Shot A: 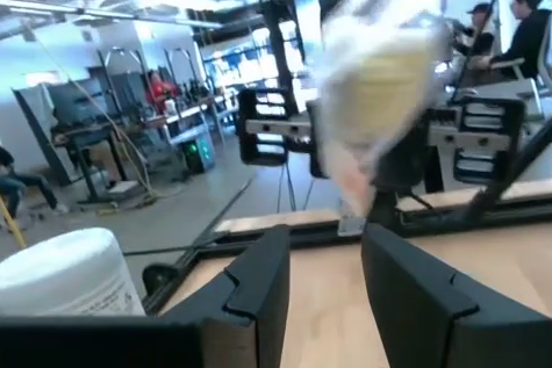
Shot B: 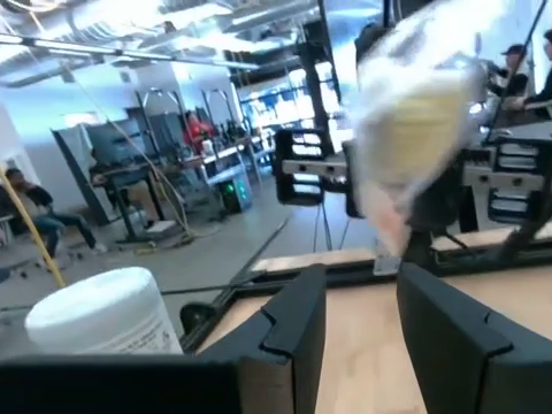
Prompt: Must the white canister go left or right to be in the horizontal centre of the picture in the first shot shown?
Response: Right.

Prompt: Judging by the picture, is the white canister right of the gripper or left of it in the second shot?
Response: Left.

